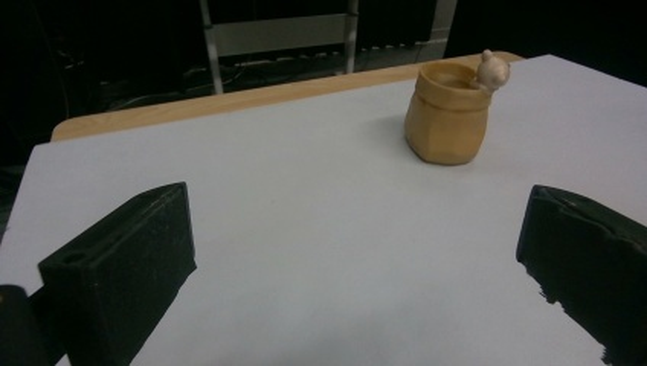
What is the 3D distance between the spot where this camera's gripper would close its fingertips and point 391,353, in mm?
125

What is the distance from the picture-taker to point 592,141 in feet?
1.248

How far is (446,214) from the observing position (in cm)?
28.2

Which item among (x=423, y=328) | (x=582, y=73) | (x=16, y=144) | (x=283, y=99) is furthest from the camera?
(x=16, y=144)

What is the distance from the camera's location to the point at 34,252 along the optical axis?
242mm

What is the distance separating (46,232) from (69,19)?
165.6 centimetres

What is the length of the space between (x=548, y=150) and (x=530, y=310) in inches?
8.72

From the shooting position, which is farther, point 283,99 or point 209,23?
point 209,23

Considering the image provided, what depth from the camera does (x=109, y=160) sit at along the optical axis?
12.87 inches

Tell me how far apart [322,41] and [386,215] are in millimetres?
1737

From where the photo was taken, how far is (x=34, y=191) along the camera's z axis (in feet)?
0.958

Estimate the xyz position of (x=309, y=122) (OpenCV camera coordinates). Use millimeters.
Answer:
(-17, -72, 395)

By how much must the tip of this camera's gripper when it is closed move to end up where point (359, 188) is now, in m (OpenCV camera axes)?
(0.023, -0.003, 0.191)

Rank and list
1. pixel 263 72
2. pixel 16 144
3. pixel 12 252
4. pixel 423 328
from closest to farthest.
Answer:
pixel 423 328 < pixel 12 252 < pixel 16 144 < pixel 263 72

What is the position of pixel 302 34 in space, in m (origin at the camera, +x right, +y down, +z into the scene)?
(-0.109, -0.786, 1.740)

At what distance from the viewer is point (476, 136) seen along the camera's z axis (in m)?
0.316

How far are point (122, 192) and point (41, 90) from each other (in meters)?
1.160

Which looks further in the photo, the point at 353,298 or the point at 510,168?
the point at 510,168

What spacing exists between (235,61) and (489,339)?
7.148ft

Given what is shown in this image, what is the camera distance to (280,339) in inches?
7.78

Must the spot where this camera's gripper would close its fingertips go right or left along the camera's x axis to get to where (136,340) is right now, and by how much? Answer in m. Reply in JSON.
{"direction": "left", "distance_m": 0.047}

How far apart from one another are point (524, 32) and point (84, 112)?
5.585 ft

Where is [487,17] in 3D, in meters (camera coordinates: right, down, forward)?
(0.600, -0.609, 1.204)

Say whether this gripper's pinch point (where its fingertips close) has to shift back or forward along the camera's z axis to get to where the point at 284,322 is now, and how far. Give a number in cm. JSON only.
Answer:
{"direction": "forward", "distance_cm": 9.2}

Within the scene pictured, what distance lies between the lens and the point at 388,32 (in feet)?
8.257

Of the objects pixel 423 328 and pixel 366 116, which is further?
pixel 366 116

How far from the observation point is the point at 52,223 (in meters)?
0.264
